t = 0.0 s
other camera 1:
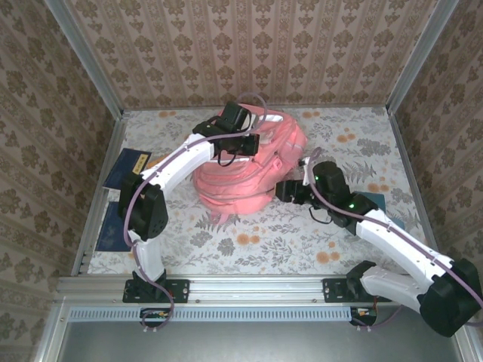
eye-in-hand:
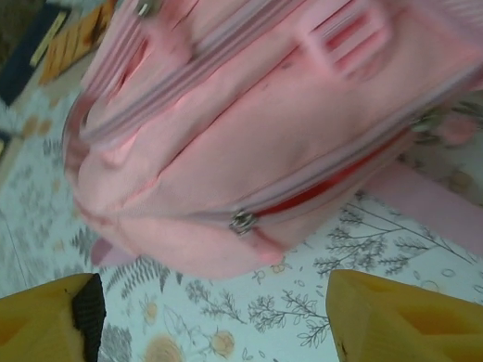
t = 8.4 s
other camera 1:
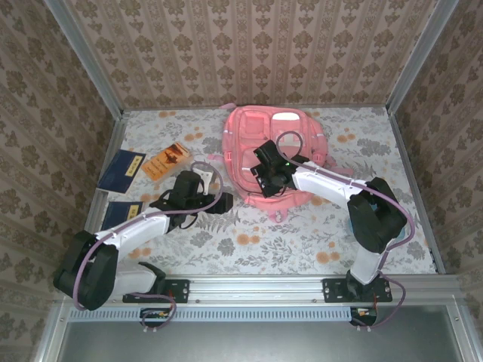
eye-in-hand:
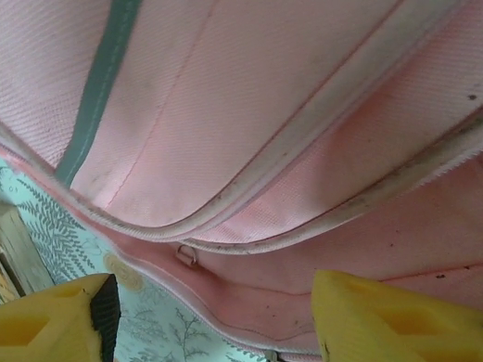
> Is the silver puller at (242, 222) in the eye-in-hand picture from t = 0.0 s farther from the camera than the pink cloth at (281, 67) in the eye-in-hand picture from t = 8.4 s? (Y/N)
Y
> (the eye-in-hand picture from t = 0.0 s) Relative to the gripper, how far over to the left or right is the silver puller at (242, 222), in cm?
right 1.6 centimeters
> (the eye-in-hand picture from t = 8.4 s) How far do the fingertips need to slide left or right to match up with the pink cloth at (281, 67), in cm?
right 1.6 centimeters
